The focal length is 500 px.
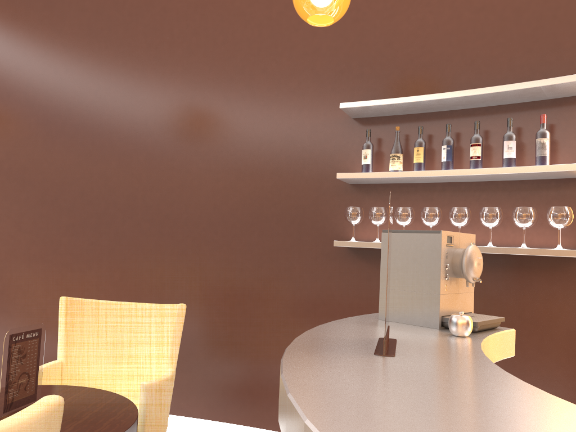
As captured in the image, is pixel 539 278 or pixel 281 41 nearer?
pixel 539 278

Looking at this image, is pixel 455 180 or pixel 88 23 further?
pixel 88 23

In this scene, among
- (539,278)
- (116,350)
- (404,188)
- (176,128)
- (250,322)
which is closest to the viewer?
(539,278)

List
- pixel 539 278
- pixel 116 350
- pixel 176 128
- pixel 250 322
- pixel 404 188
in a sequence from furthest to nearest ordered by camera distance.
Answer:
1. pixel 176 128
2. pixel 250 322
3. pixel 404 188
4. pixel 116 350
5. pixel 539 278

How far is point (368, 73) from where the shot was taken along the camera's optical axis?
3.34m

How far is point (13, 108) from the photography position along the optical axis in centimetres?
396

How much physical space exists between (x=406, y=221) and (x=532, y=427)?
2261 millimetres

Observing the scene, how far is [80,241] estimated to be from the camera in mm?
3837

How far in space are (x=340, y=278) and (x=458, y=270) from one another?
1.58 metres

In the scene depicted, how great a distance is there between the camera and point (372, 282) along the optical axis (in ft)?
10.5

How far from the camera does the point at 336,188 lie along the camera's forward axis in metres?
3.37

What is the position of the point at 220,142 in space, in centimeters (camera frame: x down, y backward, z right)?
(-54, -368, -50)

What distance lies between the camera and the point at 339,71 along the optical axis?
11.2 ft

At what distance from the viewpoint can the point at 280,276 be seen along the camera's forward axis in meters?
3.47

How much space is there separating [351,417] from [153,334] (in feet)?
7.59

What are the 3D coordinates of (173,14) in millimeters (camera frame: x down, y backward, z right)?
(-1555, -3847, -883)

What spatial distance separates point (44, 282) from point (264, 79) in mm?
2284

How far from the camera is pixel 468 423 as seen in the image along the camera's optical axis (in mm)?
764

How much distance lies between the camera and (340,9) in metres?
2.45

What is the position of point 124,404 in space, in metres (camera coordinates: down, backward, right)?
(0.77, -2.05, -0.67)

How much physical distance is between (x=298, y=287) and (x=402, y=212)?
91cm

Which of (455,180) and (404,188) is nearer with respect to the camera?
(455,180)

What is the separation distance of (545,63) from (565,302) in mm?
1315
